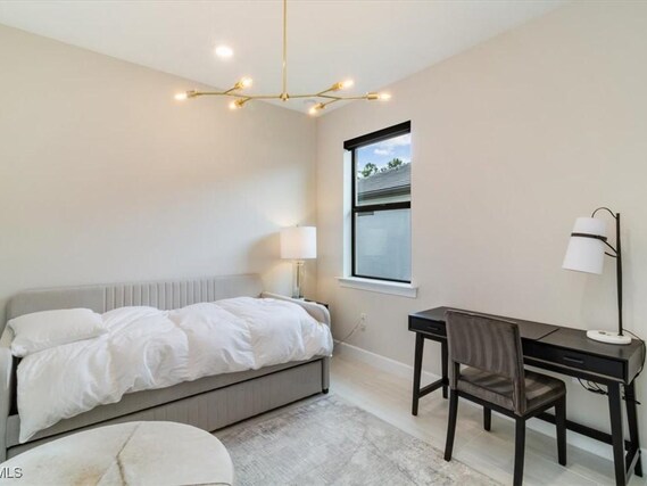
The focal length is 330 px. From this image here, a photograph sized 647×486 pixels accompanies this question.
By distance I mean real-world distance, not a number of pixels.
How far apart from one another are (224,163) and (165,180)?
0.65m

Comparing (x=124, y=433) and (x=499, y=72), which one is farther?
(x=499, y=72)

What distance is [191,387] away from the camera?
6.79 feet

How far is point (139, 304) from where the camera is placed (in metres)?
2.77

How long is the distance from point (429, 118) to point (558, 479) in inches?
105

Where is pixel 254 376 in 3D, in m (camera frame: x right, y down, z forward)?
(-0.51, 0.97, 2.35)

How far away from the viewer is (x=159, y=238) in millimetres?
2981

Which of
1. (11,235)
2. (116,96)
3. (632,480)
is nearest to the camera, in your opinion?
(632,480)

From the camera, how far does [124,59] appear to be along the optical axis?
275 cm

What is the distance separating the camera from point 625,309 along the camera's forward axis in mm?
2019

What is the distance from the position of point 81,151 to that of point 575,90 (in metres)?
3.62

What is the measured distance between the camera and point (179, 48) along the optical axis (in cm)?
260

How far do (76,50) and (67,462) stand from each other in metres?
2.96

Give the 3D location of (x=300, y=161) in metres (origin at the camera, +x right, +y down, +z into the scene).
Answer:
(-0.29, -1.02, 4.03)

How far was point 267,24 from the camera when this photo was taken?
7.62 ft

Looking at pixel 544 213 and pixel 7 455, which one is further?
pixel 544 213

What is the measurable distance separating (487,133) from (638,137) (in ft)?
2.82

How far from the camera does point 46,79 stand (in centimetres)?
242

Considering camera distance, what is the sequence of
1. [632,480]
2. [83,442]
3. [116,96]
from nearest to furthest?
[83,442]
[632,480]
[116,96]

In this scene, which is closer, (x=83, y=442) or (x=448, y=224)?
(x=83, y=442)

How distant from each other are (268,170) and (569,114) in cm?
271

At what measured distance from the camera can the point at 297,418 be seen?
2.38 metres

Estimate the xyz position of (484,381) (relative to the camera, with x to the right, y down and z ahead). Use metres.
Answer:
(0.94, 0.82, 1.97)
